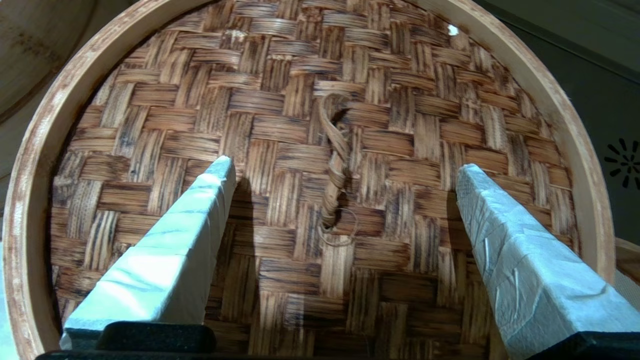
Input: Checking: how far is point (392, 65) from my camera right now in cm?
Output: about 16.8 centimeters
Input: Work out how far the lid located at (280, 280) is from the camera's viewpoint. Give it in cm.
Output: about 13.3 centimeters
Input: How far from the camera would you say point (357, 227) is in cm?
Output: about 14.0 centimeters
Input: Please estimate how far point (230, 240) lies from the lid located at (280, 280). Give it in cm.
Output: about 2.7 centimeters
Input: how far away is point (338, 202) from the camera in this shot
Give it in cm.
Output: about 14.2 centimeters
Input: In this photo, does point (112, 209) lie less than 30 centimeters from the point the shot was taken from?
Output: yes
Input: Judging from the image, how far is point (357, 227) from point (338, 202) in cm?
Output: about 1.4 centimeters
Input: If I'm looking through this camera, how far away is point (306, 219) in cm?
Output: about 14.0 centimeters
